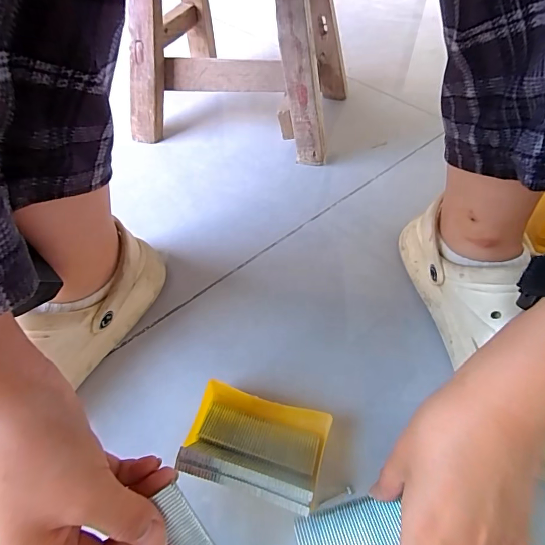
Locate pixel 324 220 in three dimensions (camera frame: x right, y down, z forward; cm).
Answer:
(5.9, -5.9, 42.8)

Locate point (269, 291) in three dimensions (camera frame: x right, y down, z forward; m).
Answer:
(-0.003, 0.018, 0.370)

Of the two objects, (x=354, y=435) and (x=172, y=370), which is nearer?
(x=354, y=435)

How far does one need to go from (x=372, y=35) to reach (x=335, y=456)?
0.961m

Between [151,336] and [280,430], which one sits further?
[151,336]

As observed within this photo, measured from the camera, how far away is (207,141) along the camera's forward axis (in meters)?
0.533

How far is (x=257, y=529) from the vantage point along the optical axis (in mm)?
244

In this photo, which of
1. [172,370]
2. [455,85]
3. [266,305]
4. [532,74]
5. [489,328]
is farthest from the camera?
[266,305]

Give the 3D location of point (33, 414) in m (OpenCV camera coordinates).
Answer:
(-0.099, 0.059, 0.153)

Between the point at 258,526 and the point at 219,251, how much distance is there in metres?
0.247

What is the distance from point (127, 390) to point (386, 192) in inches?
14.09

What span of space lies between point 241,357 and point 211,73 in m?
0.368

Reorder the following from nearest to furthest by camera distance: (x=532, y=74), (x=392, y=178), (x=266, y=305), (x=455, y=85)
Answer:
1. (x=532, y=74)
2. (x=455, y=85)
3. (x=266, y=305)
4. (x=392, y=178)

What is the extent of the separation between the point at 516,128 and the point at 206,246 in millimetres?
286

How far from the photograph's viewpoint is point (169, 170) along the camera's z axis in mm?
470

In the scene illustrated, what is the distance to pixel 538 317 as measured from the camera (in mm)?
176

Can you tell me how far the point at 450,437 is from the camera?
0.632 ft

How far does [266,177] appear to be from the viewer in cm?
48.2

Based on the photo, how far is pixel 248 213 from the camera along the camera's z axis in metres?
0.433

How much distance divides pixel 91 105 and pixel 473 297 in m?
0.283

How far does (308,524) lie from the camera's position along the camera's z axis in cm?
24.6

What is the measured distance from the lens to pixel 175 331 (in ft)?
1.101

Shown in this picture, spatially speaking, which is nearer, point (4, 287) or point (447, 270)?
point (4, 287)
